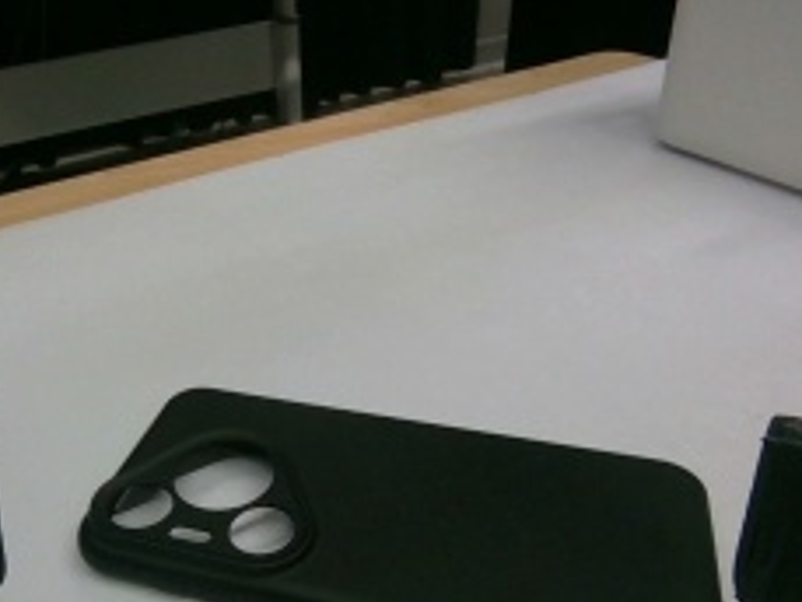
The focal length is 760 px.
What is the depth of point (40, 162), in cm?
203.5
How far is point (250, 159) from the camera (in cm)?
50.0
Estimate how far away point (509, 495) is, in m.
0.211
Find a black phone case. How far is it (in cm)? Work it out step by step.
Position in the image: (502, 551)
Edge pixels: (126, 461), (719, 598)
Size in the image = sqrt((719 - 126)^2 + (598 - 461)^2) = 609 px
Actual size: about 16.3 cm
Distance = focal length * actual size / size in the image = 760 * 16.3 / 609 = 20.3 cm
